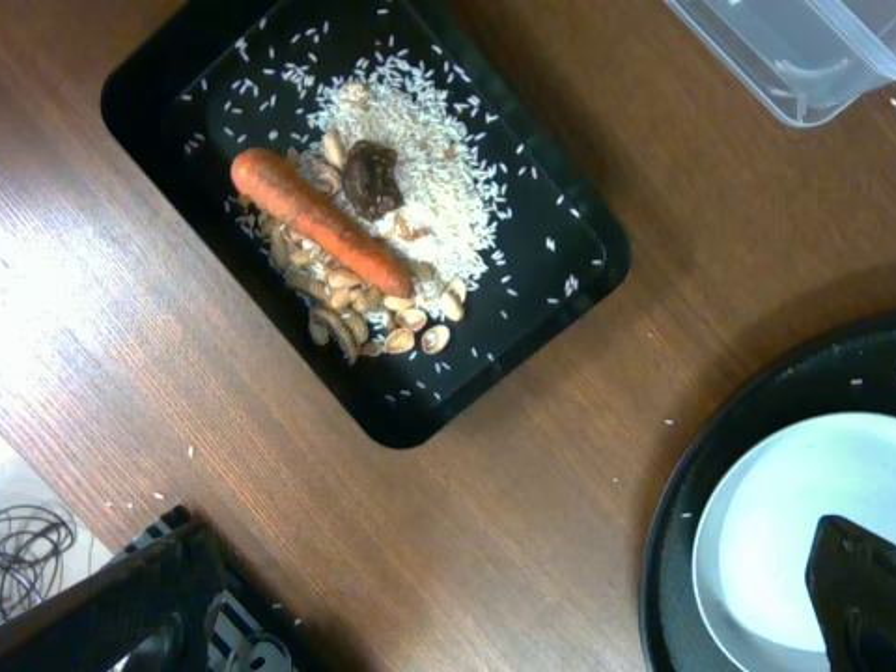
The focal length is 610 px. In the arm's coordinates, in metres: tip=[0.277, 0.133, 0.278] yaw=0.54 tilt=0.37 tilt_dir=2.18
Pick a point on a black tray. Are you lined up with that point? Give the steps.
Black tray: pixel (159, 109)
Spot straight below the gripper: (530, 356)
Gap right in the image: about -0.228 m
Gap up in the image: about 0.147 m
Image right, in the arm's axes = (cos(yaw), sin(yaw)) = (cos(0.54), sin(0.54)) = (0.858, 0.514)
Image up, in the arm's axes = (-sin(yaw), cos(yaw)) = (-0.514, 0.858)
Move = gap right * image right + gap up * image up = -0.228 * (0.858, 0.514) + 0.147 * (-0.514, 0.858) = (-0.271, 0.009) m
New position = tip + move = (0.277, 0.133) + (-0.271, 0.009) = (0.006, 0.142) m
Distance to move = sqrt((-0.271)^2 + 0.009^2) = 0.271 m
Lined up (within 0.02 m)? 0.271 >= 0.02, so no
